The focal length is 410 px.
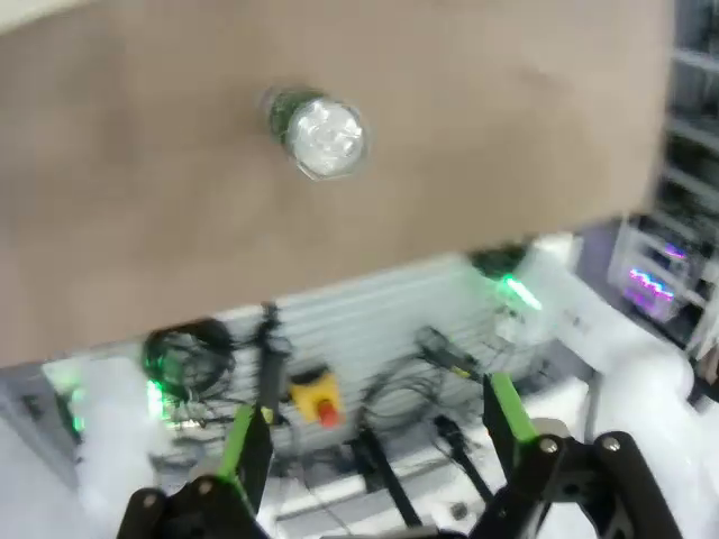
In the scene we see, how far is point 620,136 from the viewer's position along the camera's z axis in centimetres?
54.1

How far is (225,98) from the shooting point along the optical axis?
324 millimetres

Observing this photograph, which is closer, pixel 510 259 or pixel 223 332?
pixel 223 332

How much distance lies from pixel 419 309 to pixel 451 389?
291mm

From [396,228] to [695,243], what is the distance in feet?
8.110

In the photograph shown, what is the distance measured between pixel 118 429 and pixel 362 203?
17.51 inches

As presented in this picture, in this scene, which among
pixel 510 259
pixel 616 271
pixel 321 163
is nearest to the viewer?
pixel 321 163

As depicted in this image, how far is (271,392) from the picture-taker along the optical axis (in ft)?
2.130

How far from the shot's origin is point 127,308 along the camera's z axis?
1.274ft

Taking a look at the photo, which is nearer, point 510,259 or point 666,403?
point 666,403

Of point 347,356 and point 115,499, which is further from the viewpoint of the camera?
point 347,356

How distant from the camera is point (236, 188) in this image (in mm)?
373

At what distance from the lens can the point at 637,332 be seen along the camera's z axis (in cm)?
59.7

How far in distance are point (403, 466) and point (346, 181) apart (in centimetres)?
70.7

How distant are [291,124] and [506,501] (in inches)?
8.96

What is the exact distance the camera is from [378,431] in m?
0.921

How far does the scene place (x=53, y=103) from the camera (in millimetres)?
256

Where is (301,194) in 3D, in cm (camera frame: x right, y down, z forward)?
(-6.2, -8.2, 40.4)

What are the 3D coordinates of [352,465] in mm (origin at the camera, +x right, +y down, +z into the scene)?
(-23, 427, 853)

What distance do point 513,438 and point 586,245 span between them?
2410 mm

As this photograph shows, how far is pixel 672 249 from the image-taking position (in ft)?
6.803

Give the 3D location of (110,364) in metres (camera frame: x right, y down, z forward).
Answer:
(-0.392, 0.137, 0.541)

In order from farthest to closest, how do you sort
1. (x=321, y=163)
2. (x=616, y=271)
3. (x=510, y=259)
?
(x=616, y=271) → (x=510, y=259) → (x=321, y=163)
